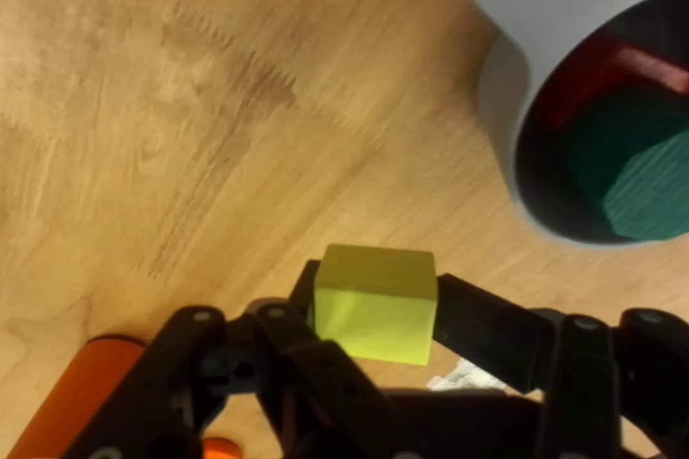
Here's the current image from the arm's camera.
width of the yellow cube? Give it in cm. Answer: 3.5
